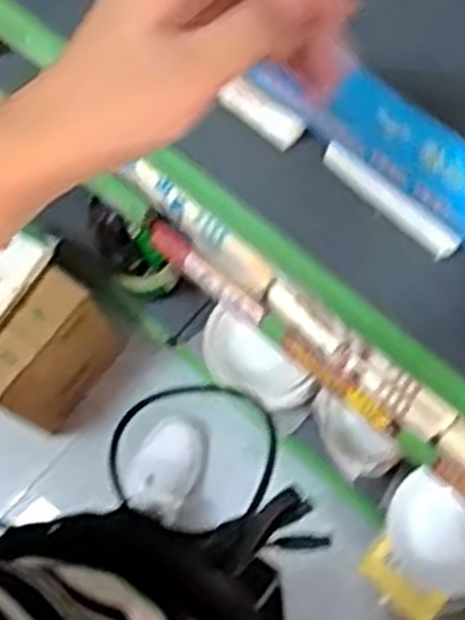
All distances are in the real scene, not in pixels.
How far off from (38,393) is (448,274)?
2.691 feet

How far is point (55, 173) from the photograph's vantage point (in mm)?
352

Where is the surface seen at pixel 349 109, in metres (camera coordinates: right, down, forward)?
(0.061, -0.103, 0.447)

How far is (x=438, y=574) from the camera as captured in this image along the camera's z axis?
3.747 feet

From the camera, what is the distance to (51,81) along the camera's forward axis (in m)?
0.347

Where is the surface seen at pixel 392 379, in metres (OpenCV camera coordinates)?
(0.167, 0.074, 0.887)

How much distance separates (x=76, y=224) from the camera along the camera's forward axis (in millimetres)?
1313

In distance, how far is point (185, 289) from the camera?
4.577ft

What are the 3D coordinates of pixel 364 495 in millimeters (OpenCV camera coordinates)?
(191, 268, 1227)

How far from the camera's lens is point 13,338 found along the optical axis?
4.134 ft

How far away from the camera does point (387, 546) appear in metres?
1.180

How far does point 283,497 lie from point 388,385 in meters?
0.433

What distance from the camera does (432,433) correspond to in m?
0.912

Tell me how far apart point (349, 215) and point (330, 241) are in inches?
1.23

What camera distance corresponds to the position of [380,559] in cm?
118.3

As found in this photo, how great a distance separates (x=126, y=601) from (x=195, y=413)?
3.178 feet
